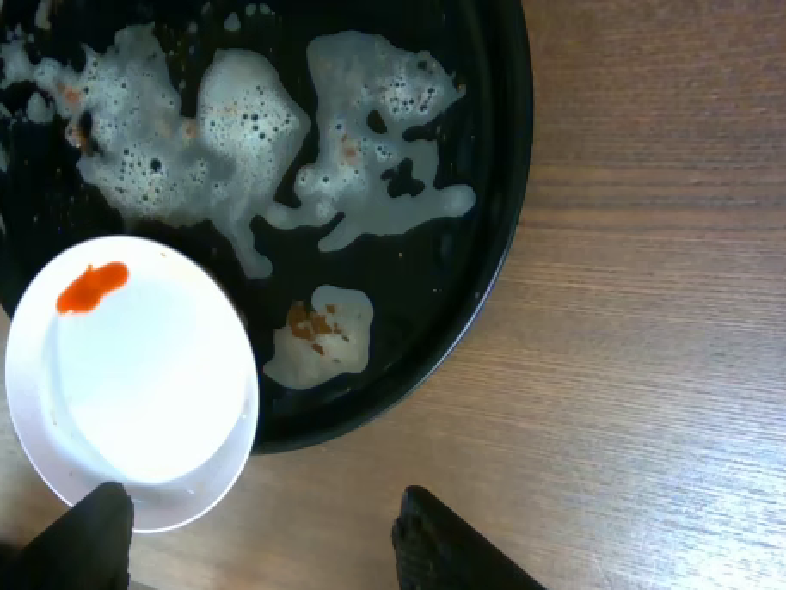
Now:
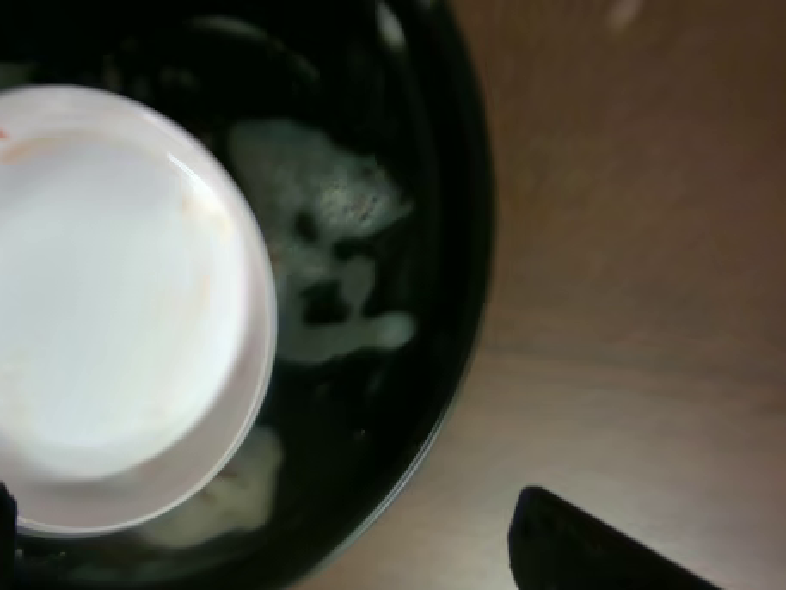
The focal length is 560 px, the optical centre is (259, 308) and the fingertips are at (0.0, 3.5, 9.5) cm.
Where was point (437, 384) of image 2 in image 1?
[492, 242]
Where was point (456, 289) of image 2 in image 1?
[507, 158]
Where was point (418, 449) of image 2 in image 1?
[480, 296]
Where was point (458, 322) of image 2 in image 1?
[508, 187]
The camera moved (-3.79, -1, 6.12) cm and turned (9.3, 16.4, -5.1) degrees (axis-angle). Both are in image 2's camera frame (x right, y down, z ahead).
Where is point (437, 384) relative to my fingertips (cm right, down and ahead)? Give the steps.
Same point in image 1: (492, 242)
Lens distortion: small
Corrected for the turn = (492, 242) rotated by (-9.3, -16.4, 5.1) degrees = (320, 348)
Parallax in x = 320 − 437 = -117 px
Pixels from centre = 320 − 259 = 61 px
Depth = (focal length × move right − pixels from centre × move ahead) / parallax = (560 × (-3.79) − 61 × 6.12) / (-117) = (-2122.4 − 373.32) / (-117) = -2495.72 / (-117) = 21.3 cm
Right of the camera = (x − centre x) × depth / focal length = (437 − 259) × 21.3 / 560 = 6.8 cm
Down from the camera = (y − centre y) × depth / focal length = (384 − 308) × 21.3 / 560 = 2.9 cm
From the fingertips = (right, down, depth) − fingertips = (6.8, 2.9, 21.3) − (0.0, 3.5, 9.5) = (6.8, -0.6, 11.8) cm
Between the fingers? no
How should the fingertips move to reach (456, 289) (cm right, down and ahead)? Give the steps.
Same point in image 1: (507, 158)
Lens distortion: small
Corrected for the turn = (507, 158) rotated by (-9.3, -16.4, 5.1) degrees = (336, 274)
Parallax in x = 336 − 456 = -120 px
Pixels from centre = 336 − 259 = 77 px
Depth = (focal length × move right − pixels from centre × move ahead) / parallax = (560 × (-3.79) − 77 × 6.12) / (-120) = (-2122.4 − 471.24) / (-120) = -2593.64 / (-120) = 21.6 cm
Right of the camera = (x − centre x) × depth / focal length = (456 − 259) × 21.6 / 560 = 7.6 cm
Down from the camera = (y − centre y) × depth / focal length = (289 − 308) × 21.6 / 560 = -0.7 cm
From the fingertips = (right, down, depth) − fingertips = (7.6, -0.7, 21.6) − (0.0, 3.5, 9.5) = (7.6, -4.2, 12.1) cm
Between the fingers? no
